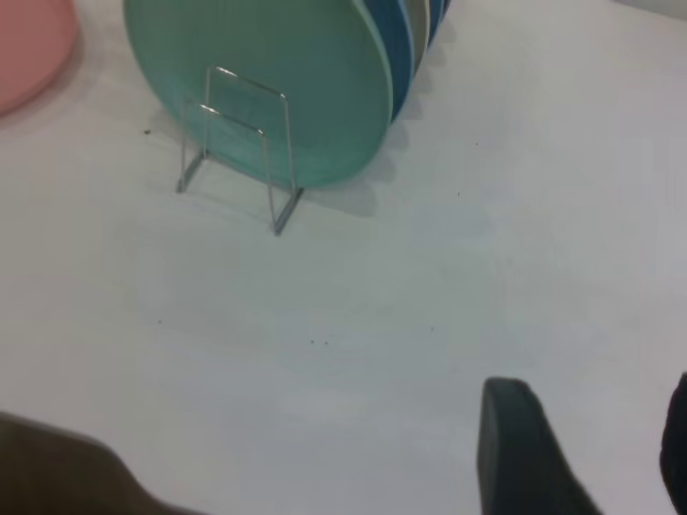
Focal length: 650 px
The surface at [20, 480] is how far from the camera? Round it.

0.39 m

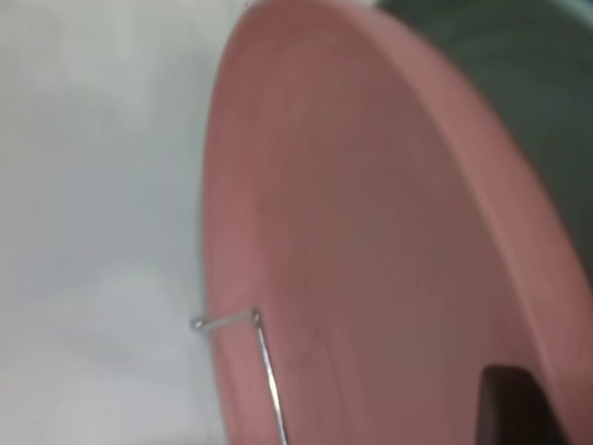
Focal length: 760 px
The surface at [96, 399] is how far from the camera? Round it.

0.28 m

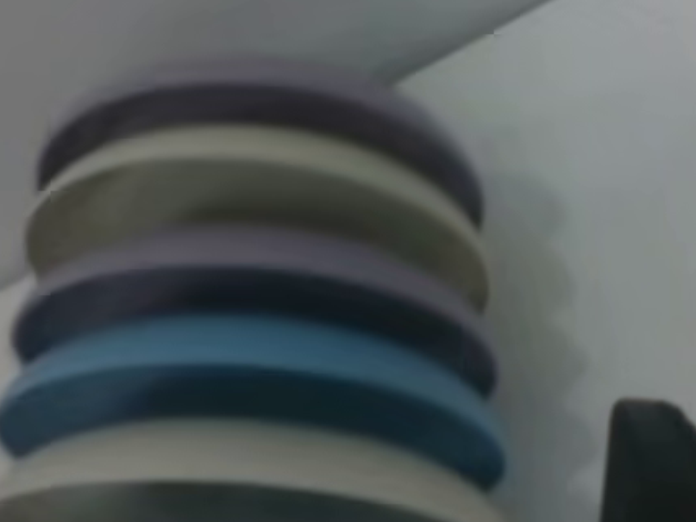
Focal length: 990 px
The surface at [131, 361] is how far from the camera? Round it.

0.31 m

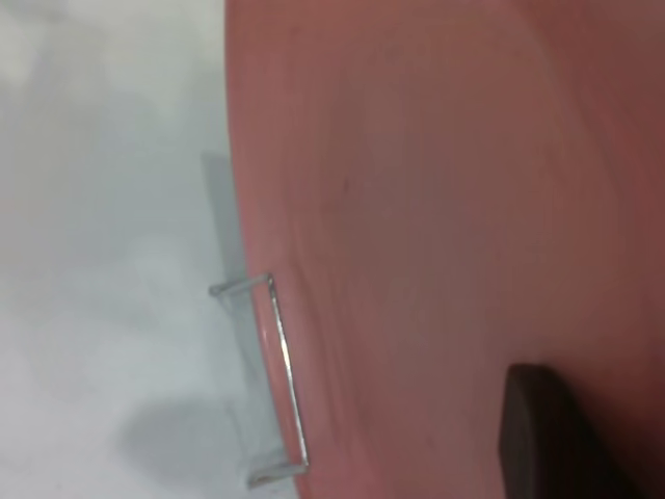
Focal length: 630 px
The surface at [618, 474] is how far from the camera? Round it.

0.09 m

